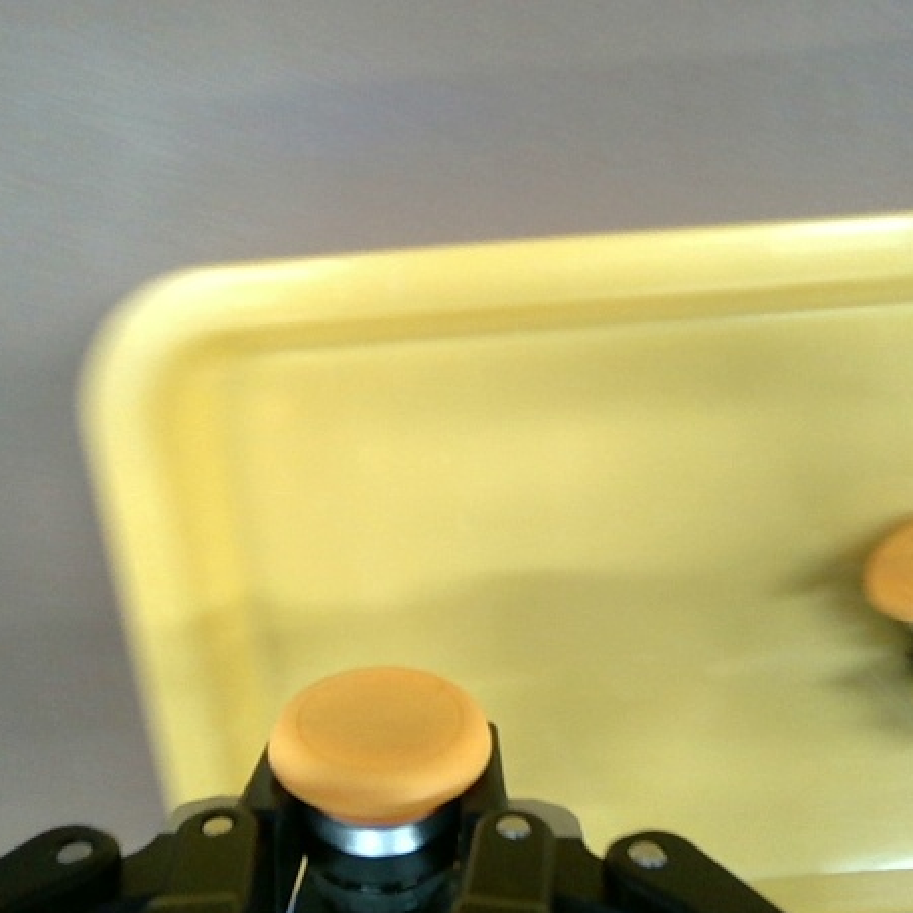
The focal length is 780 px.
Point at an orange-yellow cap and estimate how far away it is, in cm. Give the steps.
Location: (377, 746)
Endpoints: (269, 746), (490, 746)
Span in the image = 490 − 269 = 221 px
Actual span ≈ 4.0 cm
Distance = focal length × actual span ÷ span in the image = 780 × 4.0 ÷ 221 = 14.1 cm
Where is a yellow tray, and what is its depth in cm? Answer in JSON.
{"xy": [583, 478], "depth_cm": 22.1}
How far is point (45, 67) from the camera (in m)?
0.185
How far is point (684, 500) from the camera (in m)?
0.223
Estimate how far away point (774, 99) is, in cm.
19.3
